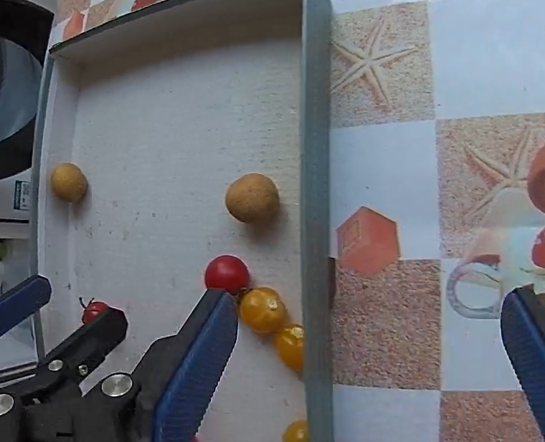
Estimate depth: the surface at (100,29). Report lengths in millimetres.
Roughly 255 millimetres from the viewpoint.
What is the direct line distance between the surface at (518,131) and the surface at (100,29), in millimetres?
It comes to 255 millimetres.
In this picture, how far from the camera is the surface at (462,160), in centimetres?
18.1 centimetres.
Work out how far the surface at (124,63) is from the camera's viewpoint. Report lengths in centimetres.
Roughly 28.1 centimetres.
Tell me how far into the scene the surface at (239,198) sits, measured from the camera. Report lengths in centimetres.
I'd estimate 20.6 centimetres.
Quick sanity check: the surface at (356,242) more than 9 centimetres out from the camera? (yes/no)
Yes
